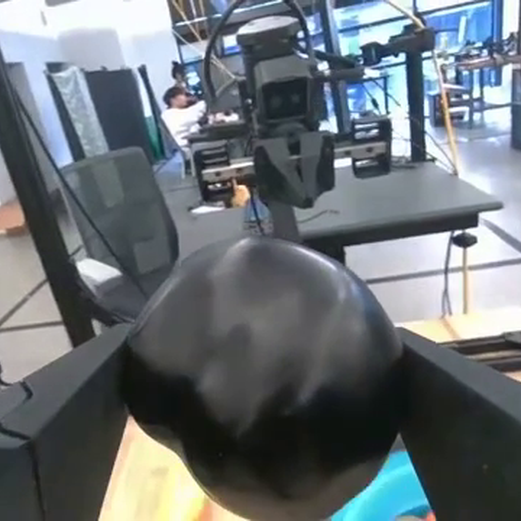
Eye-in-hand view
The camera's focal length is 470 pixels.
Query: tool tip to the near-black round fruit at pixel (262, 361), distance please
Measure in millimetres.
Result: About 31 mm
